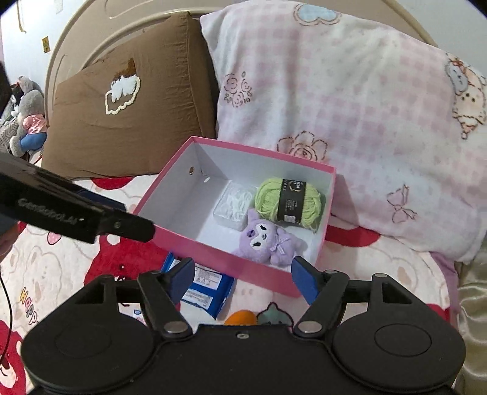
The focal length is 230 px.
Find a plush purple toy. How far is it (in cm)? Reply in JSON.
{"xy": [262, 240], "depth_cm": 37.0}
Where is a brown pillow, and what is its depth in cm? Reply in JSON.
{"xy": [159, 80], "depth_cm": 38.8}
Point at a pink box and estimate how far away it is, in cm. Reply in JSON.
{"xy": [180, 202], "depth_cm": 46.1}
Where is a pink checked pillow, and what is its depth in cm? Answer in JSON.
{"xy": [347, 92], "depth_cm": 30.1}
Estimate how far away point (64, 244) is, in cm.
42.7
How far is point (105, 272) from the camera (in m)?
0.385
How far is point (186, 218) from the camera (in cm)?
44.9
